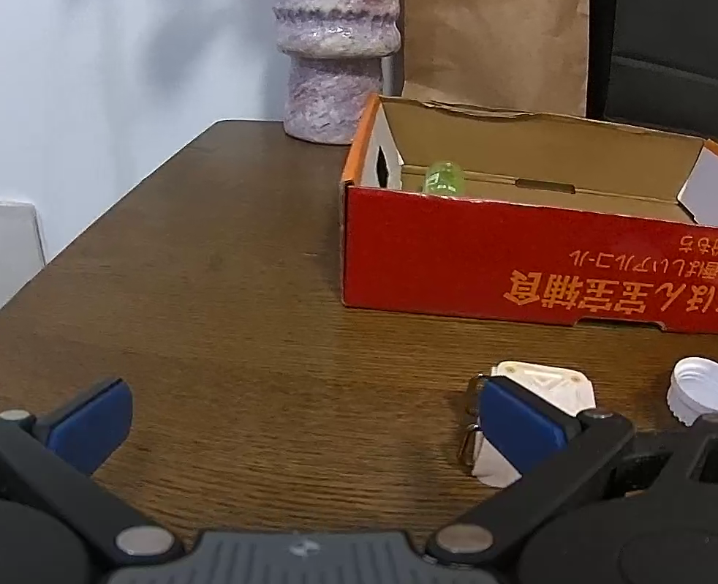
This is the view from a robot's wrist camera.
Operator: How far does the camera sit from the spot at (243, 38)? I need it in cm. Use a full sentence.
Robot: Looking through the camera, the spot at (243, 38) is about 60.6 centimeters away.
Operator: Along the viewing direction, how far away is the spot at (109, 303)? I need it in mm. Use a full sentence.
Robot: The spot at (109, 303) is at a depth of 288 millimeters.
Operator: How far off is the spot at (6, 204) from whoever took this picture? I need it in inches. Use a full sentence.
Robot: In this image, the depth of the spot at (6, 204) is roughly 29.8 inches.
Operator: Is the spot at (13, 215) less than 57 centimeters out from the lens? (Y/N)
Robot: N
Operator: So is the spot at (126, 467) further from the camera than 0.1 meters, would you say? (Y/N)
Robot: Y
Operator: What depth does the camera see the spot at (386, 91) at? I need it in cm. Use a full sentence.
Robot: Relative to the camera, the spot at (386, 91) sits at a depth of 59.0 centimeters.
